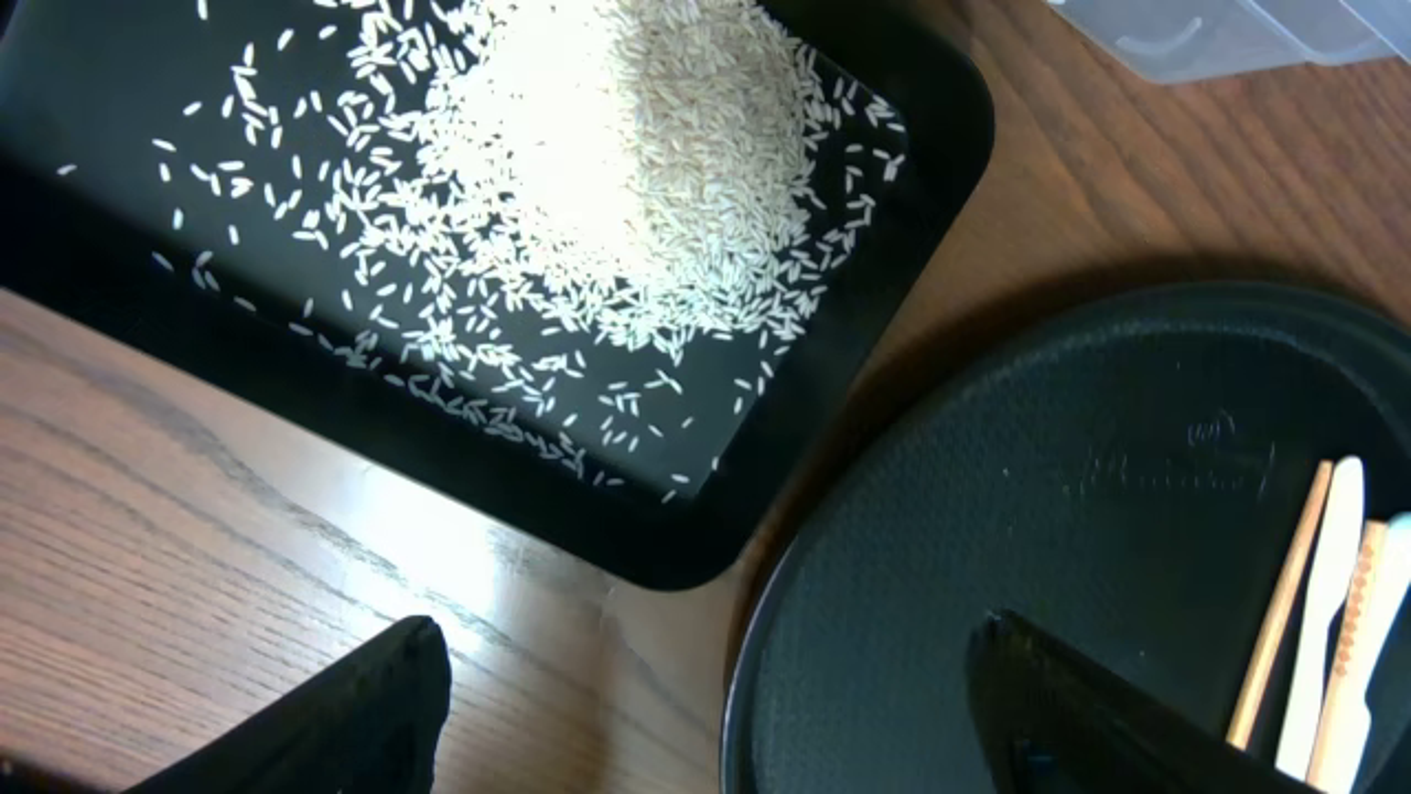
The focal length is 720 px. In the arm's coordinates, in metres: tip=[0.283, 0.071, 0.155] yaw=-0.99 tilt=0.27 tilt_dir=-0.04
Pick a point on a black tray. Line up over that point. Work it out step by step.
Black tray: at (95, 76)
Where the gripper would land: (633, 387)
Error right in the image ~ -0.154 m
Error up in the image ~ 0.097 m
Image right, in the arm's axes = (cos(yaw), sin(yaw)) = (cos(-0.99), sin(-0.99)) = (0.549, -0.836)
Image up, in the arm's axes = (-sin(yaw), cos(yaw)) = (0.836, 0.549)
Move = error right * image right + error up * image up = -0.154 * (0.549, -0.836) + 0.097 * (0.836, 0.549) = (-0.003, 0.182) m
New position = tip + move = (0.283, 0.071) + (-0.003, 0.182) = (0.280, 0.253) m
Length of the move = sqrt((-0.003)**2 + 0.182**2) = 0.182 m
Lined up before moving (within 0.02 m)? 0.182 >= 0.02, so no
